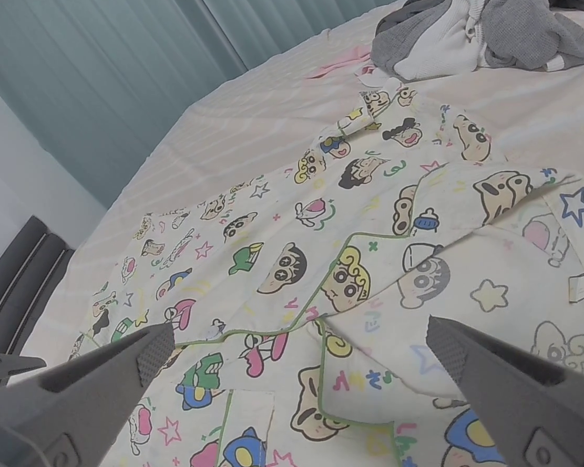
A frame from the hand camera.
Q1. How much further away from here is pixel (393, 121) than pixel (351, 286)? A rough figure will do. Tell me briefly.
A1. My estimate is 101 mm.

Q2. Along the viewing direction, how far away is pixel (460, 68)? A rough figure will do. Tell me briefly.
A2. Depth: 287 mm.

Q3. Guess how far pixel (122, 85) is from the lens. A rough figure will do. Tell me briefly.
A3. Looks like 1341 mm.

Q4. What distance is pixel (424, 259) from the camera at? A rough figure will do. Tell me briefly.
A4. Close to 182 mm.

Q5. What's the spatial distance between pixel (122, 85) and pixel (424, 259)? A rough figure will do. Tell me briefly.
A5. Around 1859 mm, point to point.

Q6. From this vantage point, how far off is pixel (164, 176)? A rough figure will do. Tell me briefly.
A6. Estimated at 656 mm.

